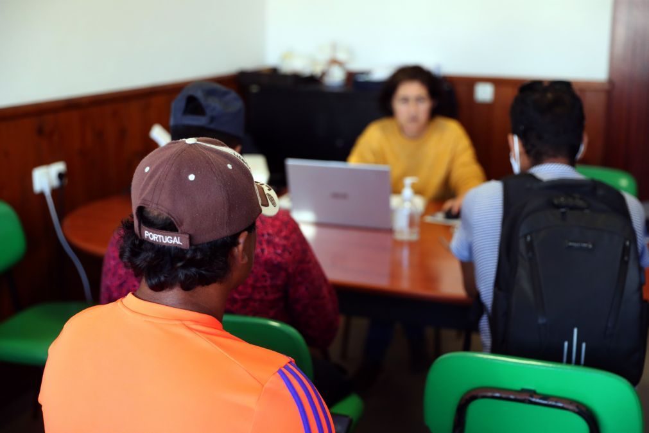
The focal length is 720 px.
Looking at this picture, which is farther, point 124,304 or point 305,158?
point 305,158

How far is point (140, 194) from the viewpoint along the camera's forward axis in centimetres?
107

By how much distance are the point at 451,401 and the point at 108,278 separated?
89 cm

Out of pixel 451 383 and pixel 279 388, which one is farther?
pixel 451 383

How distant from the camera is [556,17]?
4.16 m

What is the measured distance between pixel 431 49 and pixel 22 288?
9.15 ft

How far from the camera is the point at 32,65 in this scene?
2.82 m

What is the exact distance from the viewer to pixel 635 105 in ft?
13.6

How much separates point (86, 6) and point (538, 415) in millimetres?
2518

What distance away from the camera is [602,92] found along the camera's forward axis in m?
4.18

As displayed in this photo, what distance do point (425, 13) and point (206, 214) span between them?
369 centimetres

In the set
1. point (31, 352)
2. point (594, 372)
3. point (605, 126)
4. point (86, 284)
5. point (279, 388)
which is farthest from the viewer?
point (605, 126)

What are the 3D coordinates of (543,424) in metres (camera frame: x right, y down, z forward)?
(0.45, 0.43, 1.49)

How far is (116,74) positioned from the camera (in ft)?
10.9

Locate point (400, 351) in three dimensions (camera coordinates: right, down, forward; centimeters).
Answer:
(34, 61, 324)

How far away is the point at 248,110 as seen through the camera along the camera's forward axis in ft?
15.1

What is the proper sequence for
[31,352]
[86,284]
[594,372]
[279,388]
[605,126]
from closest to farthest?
[279,388], [594,372], [31,352], [86,284], [605,126]

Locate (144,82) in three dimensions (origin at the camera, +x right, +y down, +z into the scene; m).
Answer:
(-0.88, -0.66, 3.53)

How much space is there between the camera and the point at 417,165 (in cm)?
331

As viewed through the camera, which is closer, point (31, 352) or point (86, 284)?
point (31, 352)

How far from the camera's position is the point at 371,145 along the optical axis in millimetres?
3357

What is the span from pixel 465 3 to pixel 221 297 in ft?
11.9

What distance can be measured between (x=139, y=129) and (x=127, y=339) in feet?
8.66
